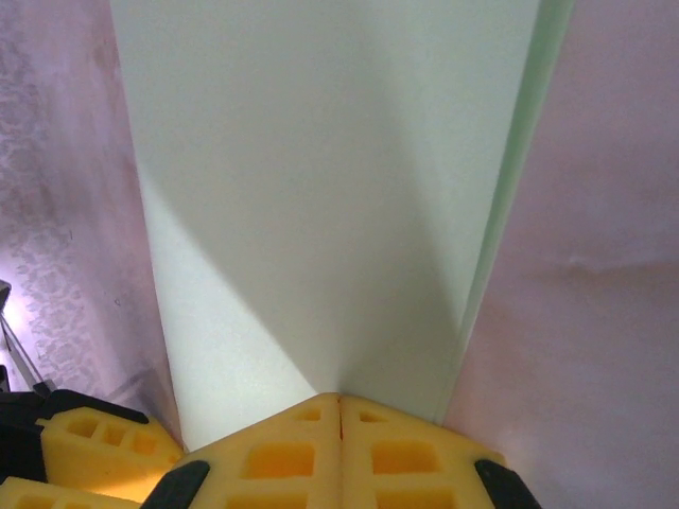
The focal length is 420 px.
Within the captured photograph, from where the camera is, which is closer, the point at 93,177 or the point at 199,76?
the point at 199,76

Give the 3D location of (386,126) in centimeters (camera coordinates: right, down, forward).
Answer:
(0.7, -2.0, 6.4)

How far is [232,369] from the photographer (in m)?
0.120

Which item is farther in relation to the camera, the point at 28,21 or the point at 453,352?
the point at 28,21

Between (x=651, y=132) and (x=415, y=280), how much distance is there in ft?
0.120

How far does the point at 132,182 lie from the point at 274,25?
9.1cm

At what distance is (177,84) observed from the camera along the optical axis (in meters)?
0.102

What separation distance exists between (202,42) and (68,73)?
0.338 feet

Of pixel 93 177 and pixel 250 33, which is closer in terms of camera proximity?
pixel 250 33

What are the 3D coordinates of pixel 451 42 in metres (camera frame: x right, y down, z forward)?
(0.015, -0.029, 0.055)

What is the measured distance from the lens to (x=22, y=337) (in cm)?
48.0

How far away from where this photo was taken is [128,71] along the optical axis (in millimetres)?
119

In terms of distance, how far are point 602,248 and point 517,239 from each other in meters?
0.010

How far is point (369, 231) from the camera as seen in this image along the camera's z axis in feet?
0.237

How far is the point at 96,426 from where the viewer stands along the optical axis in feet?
0.543

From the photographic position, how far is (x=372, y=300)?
7.6 cm

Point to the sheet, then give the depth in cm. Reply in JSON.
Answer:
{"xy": [330, 191], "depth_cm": 7.6}

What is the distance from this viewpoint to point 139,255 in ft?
0.505
